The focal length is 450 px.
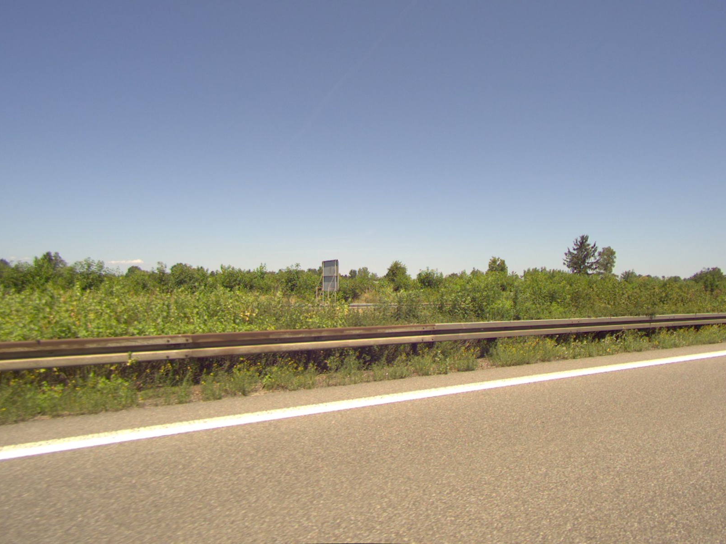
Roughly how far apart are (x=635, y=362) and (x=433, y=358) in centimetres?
384

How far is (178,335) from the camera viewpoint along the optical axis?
5.61 meters

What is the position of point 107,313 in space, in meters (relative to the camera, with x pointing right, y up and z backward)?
(-3.61, -0.56, -6.26)

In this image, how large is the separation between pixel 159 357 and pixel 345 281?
3054cm

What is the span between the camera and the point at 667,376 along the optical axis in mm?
7014

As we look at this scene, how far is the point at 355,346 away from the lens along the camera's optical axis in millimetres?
7187

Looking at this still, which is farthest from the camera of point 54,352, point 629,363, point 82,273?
point 82,273

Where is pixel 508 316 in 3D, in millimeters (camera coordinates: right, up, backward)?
(3111, -916, -9570)

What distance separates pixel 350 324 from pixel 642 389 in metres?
4.18

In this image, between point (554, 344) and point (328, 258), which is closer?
point (554, 344)

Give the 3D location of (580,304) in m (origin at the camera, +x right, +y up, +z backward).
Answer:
(5.30, -0.76, -10.97)

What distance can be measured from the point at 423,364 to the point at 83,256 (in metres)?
30.5

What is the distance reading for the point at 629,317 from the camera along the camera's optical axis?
36.1ft

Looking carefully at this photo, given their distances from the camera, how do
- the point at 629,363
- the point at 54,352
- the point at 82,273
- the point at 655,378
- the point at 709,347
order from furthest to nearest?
1. the point at 82,273
2. the point at 709,347
3. the point at 629,363
4. the point at 655,378
5. the point at 54,352

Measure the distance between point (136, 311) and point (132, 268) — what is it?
93.0 feet

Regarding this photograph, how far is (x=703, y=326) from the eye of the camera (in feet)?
39.2

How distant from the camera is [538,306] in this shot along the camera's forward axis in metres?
10.5

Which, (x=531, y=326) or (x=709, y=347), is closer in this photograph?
(x=531, y=326)

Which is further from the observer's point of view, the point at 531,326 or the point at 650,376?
the point at 531,326

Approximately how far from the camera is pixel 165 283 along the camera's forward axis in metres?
31.6

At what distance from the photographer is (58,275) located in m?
28.8

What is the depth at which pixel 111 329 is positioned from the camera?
529 cm

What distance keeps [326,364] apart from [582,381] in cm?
375
